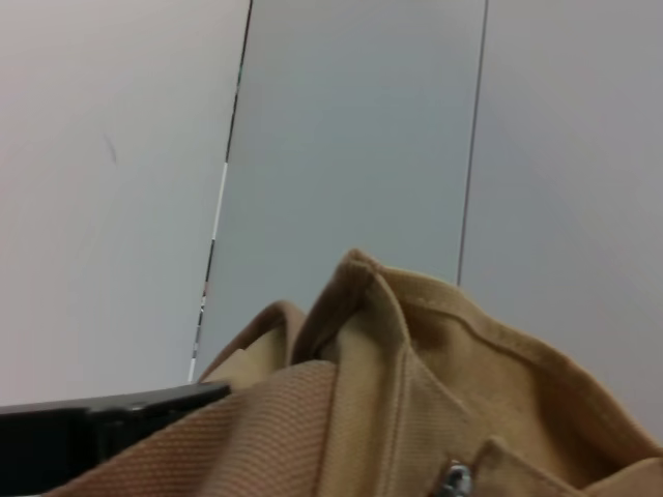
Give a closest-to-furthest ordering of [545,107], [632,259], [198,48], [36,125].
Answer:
1. [632,259]
2. [545,107]
3. [36,125]
4. [198,48]

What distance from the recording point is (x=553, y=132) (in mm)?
568

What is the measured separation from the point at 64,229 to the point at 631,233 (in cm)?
59.4

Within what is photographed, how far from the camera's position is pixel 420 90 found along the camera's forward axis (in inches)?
27.08

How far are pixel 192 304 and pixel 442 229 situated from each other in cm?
40.2

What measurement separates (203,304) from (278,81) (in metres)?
0.328

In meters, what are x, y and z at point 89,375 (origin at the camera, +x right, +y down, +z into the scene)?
(-0.297, 0.150, 0.754)

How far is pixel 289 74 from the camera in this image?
0.856 m

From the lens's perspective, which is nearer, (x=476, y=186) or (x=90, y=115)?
(x=476, y=186)

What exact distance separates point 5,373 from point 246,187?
36.6 cm

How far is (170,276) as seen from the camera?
0.838 meters

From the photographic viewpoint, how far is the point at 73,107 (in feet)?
2.418

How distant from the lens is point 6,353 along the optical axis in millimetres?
684

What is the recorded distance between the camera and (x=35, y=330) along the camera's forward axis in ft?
2.321

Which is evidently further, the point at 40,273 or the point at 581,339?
the point at 40,273

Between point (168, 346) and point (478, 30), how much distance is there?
546 millimetres

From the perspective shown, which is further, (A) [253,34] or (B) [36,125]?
(A) [253,34]

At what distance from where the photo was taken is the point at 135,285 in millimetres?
799

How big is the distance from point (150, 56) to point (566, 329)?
609 mm

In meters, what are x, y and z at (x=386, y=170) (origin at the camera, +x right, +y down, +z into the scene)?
(0.053, -0.088, 0.692)

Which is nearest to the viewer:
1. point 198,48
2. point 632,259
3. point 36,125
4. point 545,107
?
point 632,259

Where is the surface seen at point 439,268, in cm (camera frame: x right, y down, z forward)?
(9.9, 1.8, 61.1)

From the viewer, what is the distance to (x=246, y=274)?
0.823 m
